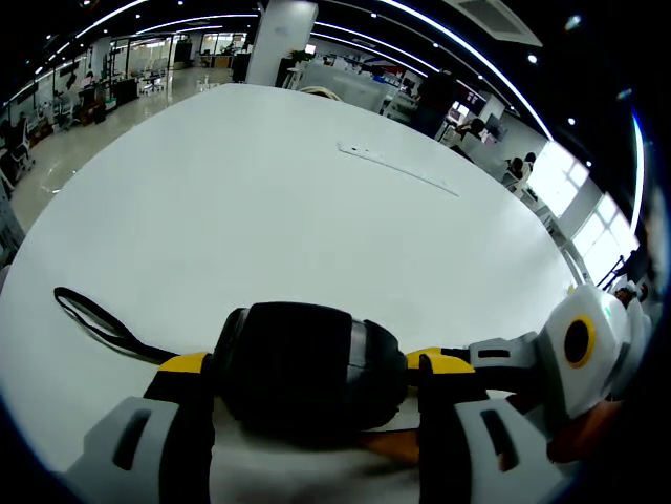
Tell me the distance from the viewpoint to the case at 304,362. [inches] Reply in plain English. The estimated depth of the case at 304,362 from the camera is 2.4 inches.
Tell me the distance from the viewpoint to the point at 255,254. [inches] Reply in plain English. The estimated depth of the point at 255,254 from the camera is 7.0 inches.
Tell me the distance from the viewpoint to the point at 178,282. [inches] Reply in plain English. The estimated depth of the point at 178,282 from the camera is 5.5 inches.
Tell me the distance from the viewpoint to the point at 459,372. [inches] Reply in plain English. The estimated depth of the point at 459,372 from the camera is 3.0 inches.
